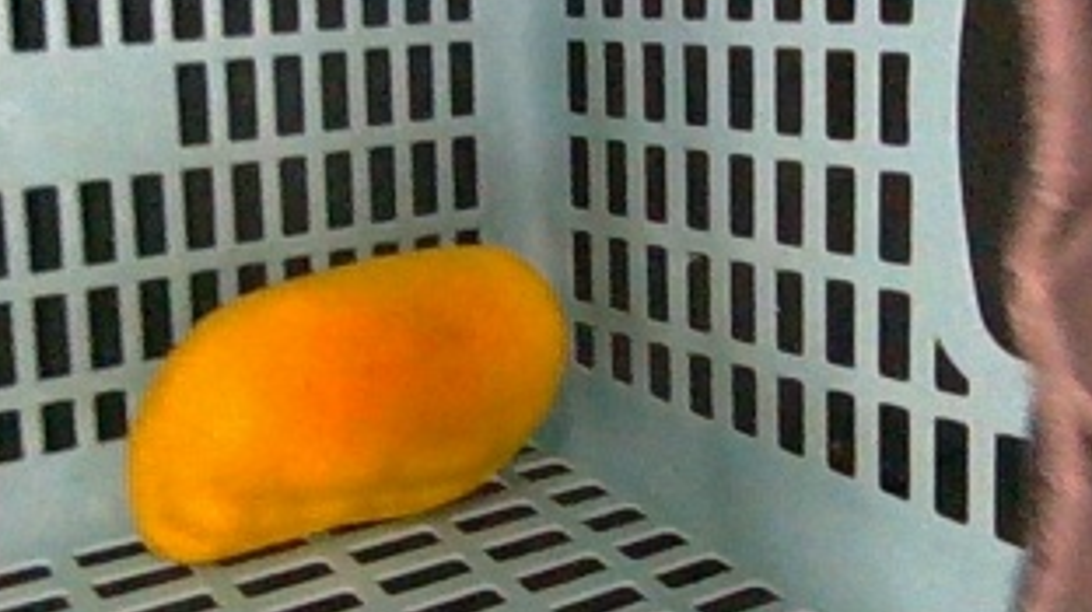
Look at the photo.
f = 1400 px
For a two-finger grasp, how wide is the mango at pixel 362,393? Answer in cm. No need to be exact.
Something like 6 centimeters.

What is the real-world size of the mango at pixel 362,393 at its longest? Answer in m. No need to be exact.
I'd say 0.11 meters.

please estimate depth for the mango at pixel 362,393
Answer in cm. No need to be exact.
Roughly 34 centimeters from the viewpoint.

